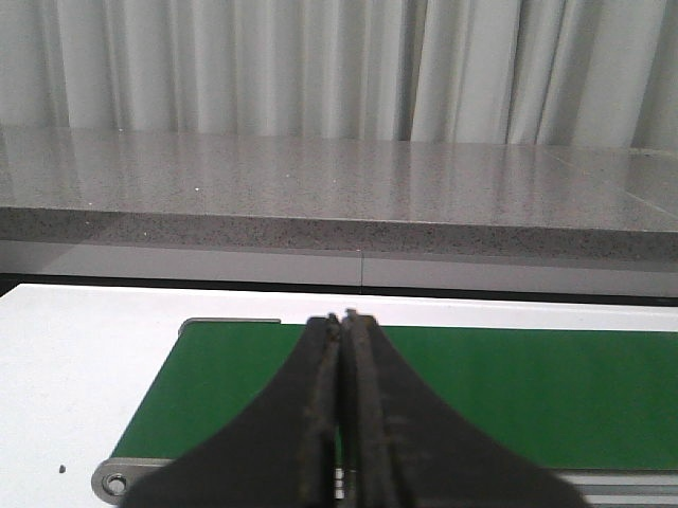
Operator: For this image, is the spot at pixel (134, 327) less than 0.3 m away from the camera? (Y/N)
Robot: N.
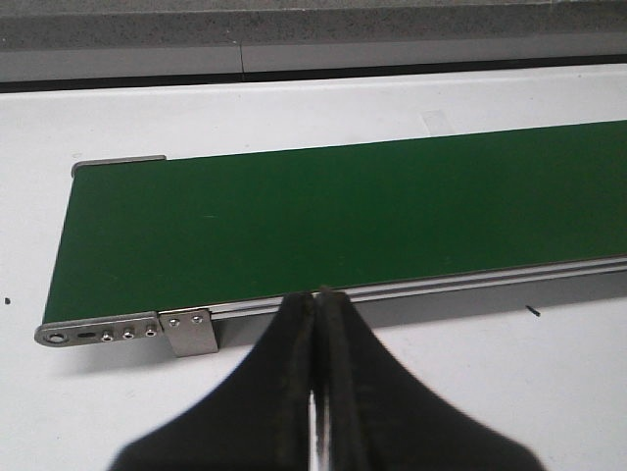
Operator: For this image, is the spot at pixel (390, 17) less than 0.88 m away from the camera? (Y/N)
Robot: Y.
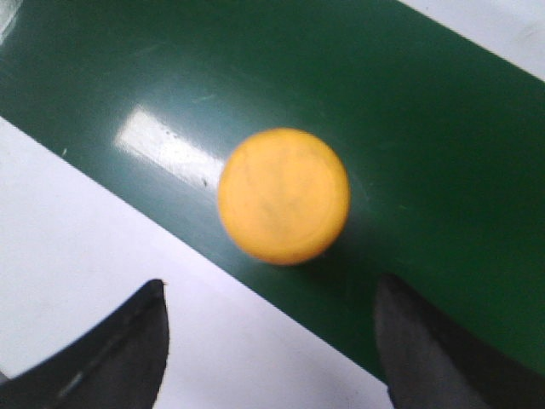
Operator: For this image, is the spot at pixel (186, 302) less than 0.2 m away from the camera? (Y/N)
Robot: N.
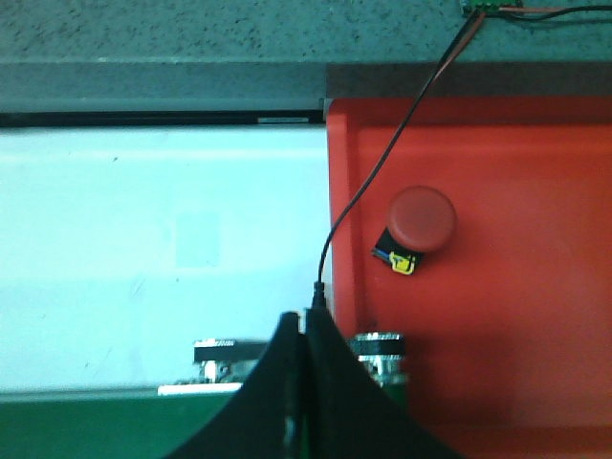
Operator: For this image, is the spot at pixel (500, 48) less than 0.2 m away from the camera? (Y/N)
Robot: N.
